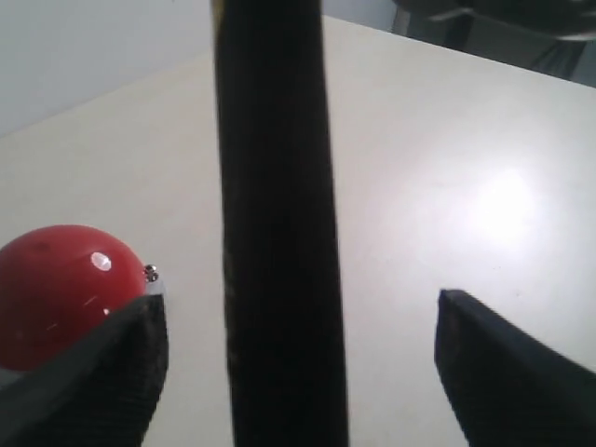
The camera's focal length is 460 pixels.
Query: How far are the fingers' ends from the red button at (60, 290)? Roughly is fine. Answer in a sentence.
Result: The red button at (60, 290) lies roughly 16 cm from the fingertips.
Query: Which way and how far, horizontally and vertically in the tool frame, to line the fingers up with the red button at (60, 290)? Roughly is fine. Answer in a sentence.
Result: The sideways and vertical offset from the gripper's axis to the red button at (60, 290) is 12 cm to the left and 5 cm down.
